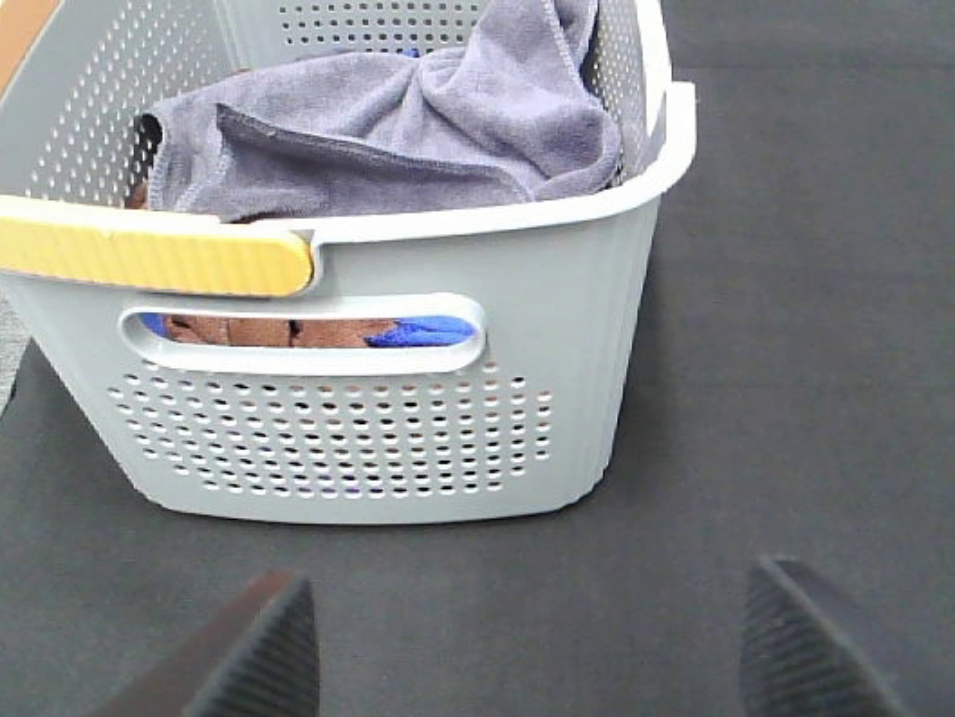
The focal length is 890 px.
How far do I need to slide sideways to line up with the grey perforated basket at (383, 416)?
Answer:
left 5.0 cm
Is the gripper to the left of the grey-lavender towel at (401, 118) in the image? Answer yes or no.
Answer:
no
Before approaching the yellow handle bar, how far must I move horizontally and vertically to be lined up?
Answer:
left 11.4 cm, then up 1.7 cm
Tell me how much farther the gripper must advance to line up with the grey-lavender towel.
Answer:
42.4 cm
